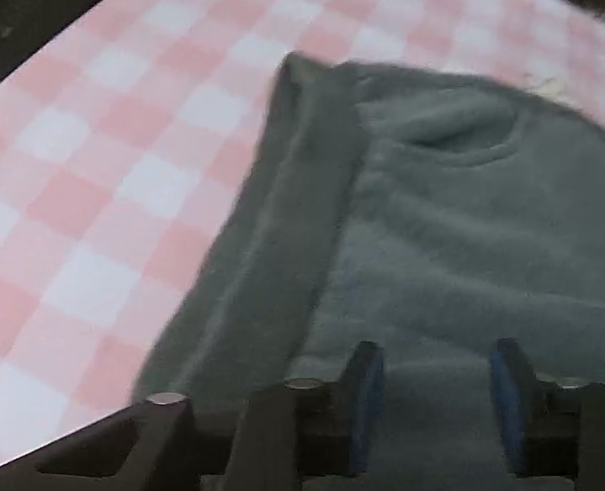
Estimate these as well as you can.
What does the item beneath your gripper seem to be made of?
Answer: It seems to be made of soft woven fabric, possibly denim.
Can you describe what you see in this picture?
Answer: My gripper's dark jaws are over a grey garment lying on a pink-and-white checked surface.
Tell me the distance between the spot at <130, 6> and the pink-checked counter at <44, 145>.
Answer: Close to 10.8 cm.
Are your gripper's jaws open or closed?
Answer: They are open, with a clear gap between them.
